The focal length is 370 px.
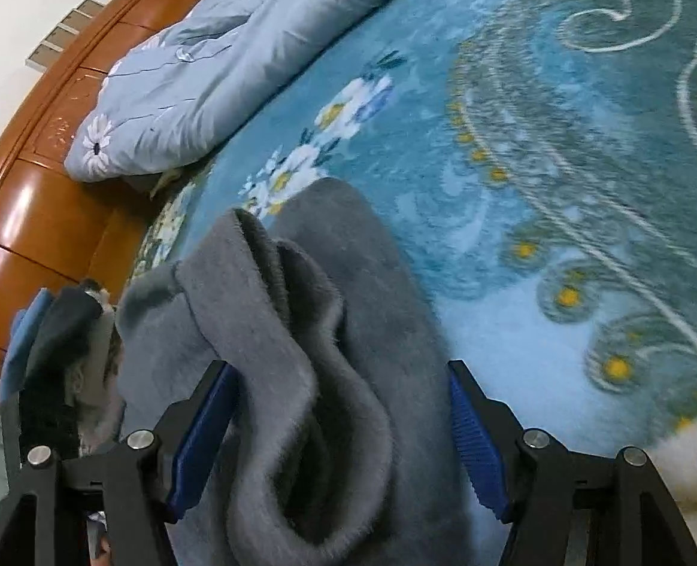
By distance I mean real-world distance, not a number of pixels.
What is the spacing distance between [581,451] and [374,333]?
8.1 cm

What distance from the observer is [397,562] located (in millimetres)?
88

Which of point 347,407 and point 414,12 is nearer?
point 347,407

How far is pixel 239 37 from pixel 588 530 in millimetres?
758

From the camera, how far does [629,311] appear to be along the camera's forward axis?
0.083 metres

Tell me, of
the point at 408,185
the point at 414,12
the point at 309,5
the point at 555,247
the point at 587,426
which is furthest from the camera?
the point at 309,5

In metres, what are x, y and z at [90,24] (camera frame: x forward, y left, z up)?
(0.842, 0.941, 0.949)

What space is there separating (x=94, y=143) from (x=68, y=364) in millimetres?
595

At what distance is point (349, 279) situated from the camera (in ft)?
0.472

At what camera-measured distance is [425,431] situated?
105 mm

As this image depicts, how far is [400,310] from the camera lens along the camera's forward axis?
133mm

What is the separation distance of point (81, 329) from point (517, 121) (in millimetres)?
516

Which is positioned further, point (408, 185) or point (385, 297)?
point (408, 185)

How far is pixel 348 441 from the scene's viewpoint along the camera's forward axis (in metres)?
0.105

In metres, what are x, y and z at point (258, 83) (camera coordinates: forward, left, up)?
(0.450, 0.125, 0.279)

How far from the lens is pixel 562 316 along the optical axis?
100mm

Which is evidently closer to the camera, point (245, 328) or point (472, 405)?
point (472, 405)

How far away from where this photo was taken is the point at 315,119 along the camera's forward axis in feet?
1.044

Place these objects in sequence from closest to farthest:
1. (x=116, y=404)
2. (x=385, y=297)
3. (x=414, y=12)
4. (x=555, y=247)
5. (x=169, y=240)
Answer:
1. (x=555, y=247)
2. (x=385, y=297)
3. (x=414, y=12)
4. (x=116, y=404)
5. (x=169, y=240)

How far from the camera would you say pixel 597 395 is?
82mm

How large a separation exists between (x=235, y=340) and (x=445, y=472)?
79 mm

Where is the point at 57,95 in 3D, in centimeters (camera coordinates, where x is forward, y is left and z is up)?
(77.8, 92.4, 59.3)

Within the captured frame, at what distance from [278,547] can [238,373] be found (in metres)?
0.056
